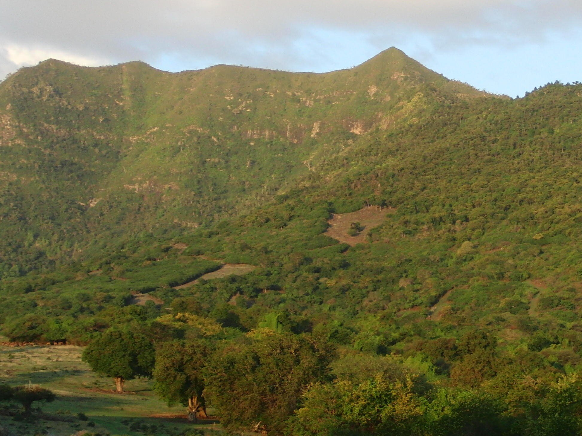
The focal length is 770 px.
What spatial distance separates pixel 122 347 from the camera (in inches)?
2785

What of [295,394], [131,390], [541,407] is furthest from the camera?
[131,390]

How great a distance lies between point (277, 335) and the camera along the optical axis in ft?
188

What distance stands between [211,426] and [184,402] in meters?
5.71

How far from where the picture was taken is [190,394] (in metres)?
57.8

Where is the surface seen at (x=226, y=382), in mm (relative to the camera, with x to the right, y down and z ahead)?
(-4202, 10970, 51753)

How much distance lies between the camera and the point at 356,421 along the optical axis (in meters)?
39.4

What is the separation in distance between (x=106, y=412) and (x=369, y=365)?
19133mm

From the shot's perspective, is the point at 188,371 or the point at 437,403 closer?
the point at 437,403

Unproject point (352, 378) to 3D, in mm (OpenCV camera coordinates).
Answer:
(4304, 11247, 53442)

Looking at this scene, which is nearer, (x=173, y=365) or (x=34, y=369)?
(x=173, y=365)

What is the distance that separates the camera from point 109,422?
51.0 metres

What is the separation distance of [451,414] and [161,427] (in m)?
20.3

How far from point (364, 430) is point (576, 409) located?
36.8 feet

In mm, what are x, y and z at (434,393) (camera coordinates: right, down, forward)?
(8615, 10605, 45602)

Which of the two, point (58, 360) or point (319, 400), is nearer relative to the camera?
point (319, 400)

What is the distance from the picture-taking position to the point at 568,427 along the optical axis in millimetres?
33450

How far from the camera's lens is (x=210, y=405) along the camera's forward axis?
5377 cm

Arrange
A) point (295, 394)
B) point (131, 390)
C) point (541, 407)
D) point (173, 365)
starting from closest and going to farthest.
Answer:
point (541, 407)
point (295, 394)
point (173, 365)
point (131, 390)

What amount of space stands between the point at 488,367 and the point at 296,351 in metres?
26.0

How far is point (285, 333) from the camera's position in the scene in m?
58.6

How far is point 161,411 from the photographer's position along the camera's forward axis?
61.1 m

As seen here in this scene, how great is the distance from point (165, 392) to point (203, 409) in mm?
3707
